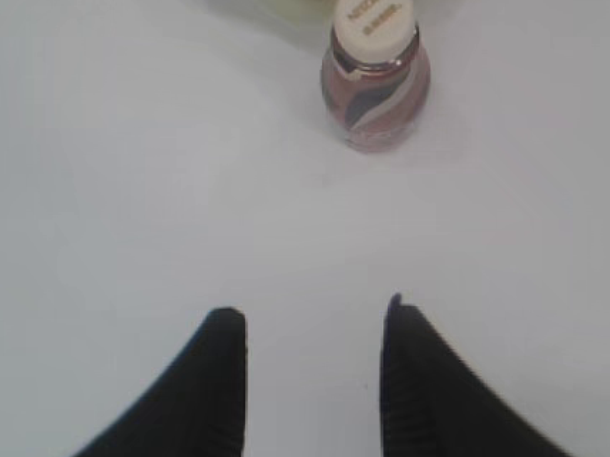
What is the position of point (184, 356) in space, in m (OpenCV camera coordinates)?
(-0.017, 0.018, 0.101)

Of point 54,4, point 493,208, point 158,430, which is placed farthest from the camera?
point 54,4

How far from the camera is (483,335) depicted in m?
0.41

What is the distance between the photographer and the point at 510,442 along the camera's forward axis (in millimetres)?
81

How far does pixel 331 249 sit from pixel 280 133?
0.259ft

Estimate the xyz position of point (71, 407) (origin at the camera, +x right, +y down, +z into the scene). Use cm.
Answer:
(-14.2, 10.8, 43.8)

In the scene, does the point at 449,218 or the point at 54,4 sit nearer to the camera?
the point at 449,218

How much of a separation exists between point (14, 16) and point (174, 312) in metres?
0.22

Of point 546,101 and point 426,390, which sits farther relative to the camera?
point 546,101

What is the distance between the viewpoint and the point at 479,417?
86mm

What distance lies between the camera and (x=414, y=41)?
280 millimetres

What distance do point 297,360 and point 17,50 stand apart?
0.884ft

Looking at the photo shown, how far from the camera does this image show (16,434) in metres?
0.44

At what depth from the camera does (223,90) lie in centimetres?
43.7

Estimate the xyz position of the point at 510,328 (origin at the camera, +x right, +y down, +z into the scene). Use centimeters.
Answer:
(11.8, 5.7, 41.2)

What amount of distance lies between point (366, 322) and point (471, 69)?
0.17 metres

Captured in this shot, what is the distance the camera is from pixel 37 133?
44.9 cm

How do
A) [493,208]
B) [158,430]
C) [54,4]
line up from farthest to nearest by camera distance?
[54,4], [493,208], [158,430]

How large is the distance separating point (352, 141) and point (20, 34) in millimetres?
233

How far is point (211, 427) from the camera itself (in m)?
0.09

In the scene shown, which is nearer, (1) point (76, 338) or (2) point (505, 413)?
(2) point (505, 413)

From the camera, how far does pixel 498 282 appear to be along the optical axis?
1.357ft

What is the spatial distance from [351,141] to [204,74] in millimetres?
106
